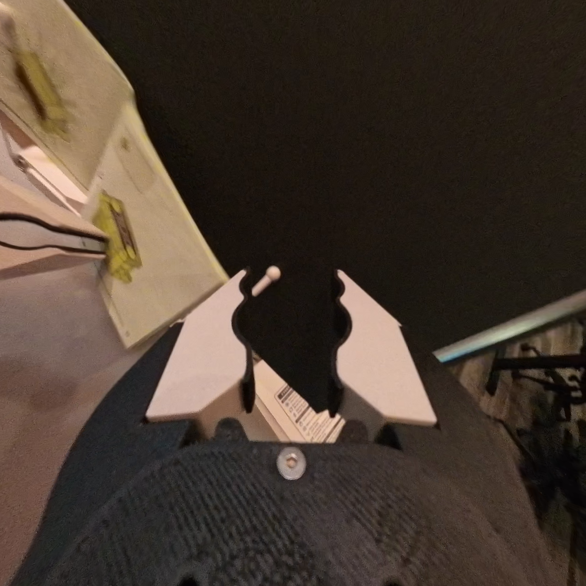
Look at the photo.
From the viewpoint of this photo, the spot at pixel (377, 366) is 3.0 in away.
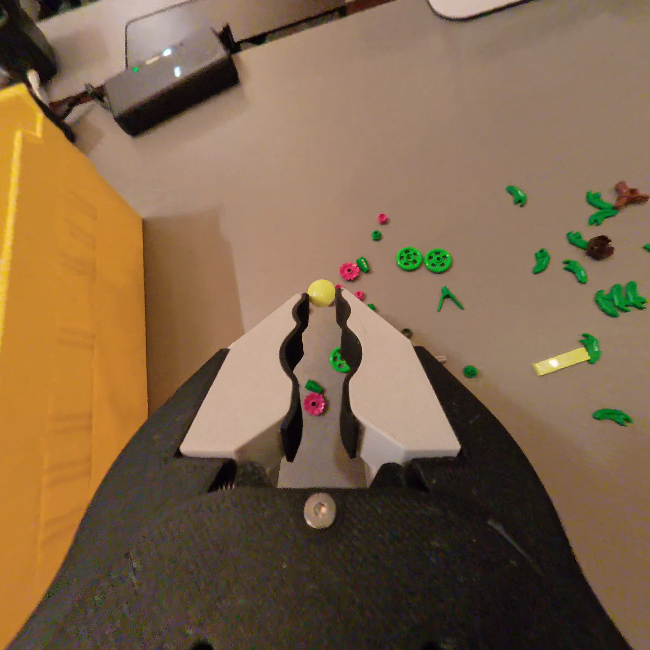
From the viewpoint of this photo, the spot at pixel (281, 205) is 9.3 in away.
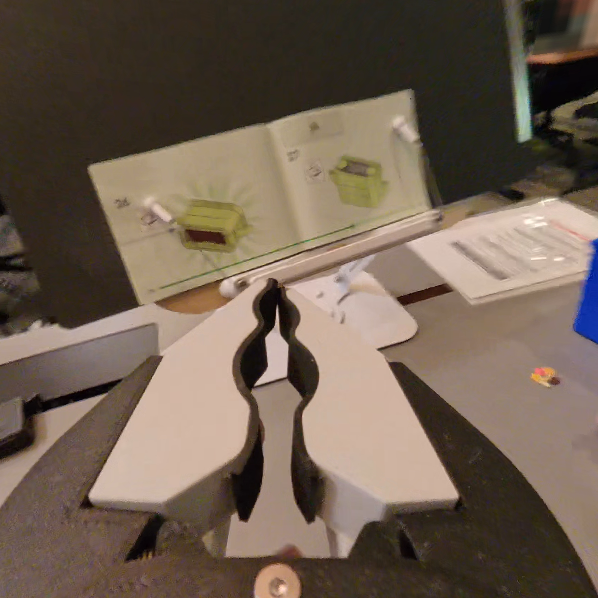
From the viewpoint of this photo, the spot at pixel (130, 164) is 11.4 in away.
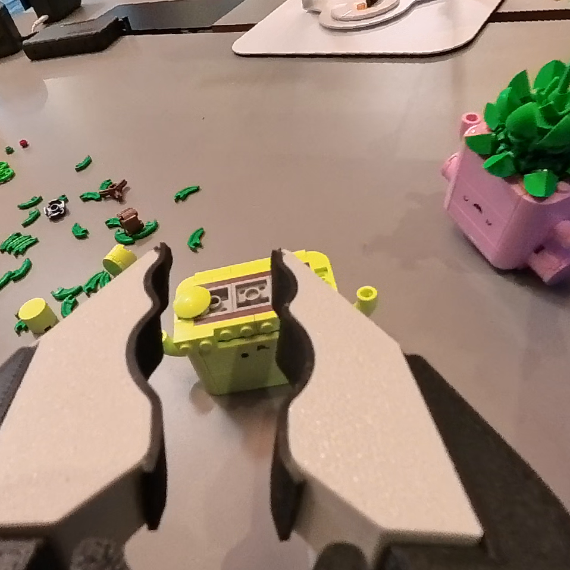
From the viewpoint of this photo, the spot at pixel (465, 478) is 2.9 in away.
